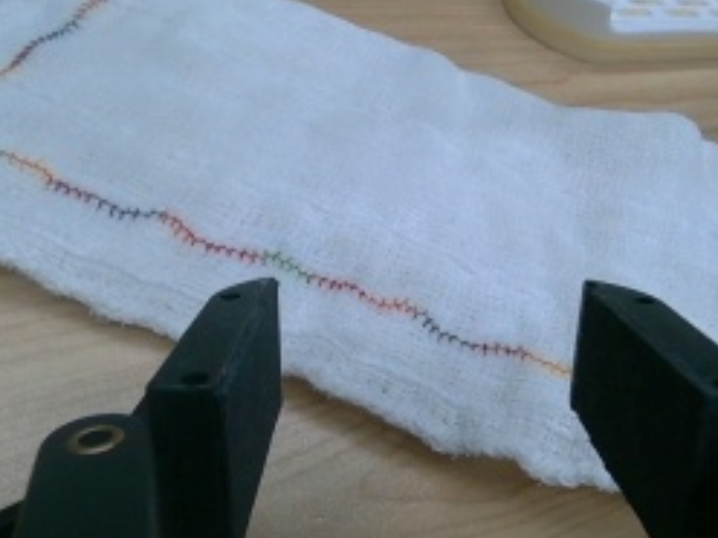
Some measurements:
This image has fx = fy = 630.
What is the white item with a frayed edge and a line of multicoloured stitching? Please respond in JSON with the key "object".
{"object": "cloth"}
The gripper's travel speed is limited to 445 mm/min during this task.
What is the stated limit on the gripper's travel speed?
445 mm/min
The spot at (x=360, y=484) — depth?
13 centimetres
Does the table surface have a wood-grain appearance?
Yes, it does.
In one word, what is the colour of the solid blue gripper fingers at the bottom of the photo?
Black
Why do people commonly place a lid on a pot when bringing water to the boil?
A lid traps heat and steam, so the water boils sooner.
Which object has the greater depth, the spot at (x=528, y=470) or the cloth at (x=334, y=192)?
The cloth at (x=334, y=192)
